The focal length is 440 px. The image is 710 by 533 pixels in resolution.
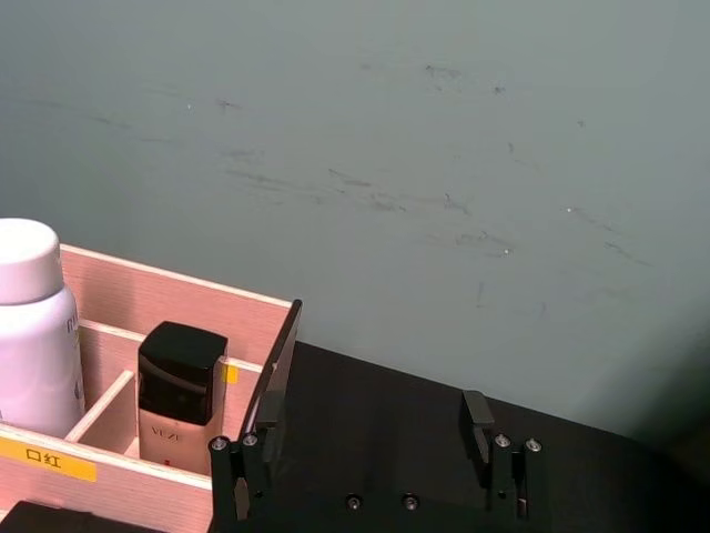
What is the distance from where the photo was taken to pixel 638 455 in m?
0.425

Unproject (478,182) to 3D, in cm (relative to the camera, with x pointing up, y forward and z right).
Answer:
(7.3, 38.0, 11.0)

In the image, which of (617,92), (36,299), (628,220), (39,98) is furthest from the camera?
(39,98)

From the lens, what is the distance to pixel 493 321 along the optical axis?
1.428ft

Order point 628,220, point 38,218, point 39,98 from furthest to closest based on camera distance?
point 38,218
point 39,98
point 628,220

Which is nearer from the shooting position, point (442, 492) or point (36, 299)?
point (36, 299)

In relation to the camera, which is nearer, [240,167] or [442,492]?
[442,492]

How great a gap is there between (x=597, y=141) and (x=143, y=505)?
394 millimetres

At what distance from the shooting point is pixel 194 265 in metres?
0.469

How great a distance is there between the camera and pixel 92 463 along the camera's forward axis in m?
0.199

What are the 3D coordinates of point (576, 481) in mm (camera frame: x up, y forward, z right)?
(-190, 383, 198)

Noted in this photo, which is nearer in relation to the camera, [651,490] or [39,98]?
[651,490]

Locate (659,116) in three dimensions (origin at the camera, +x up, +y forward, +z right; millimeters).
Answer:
(117, 335, 238)

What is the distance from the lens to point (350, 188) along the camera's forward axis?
1.320 feet

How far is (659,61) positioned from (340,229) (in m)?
0.284

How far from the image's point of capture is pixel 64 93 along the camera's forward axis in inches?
16.21

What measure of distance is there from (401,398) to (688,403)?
0.294 metres

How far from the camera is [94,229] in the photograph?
472 mm

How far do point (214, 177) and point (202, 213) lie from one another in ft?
0.139

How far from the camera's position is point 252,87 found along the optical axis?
379 mm

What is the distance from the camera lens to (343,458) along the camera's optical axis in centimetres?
34.8

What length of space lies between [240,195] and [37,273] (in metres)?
0.250

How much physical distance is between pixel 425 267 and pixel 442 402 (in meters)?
0.135
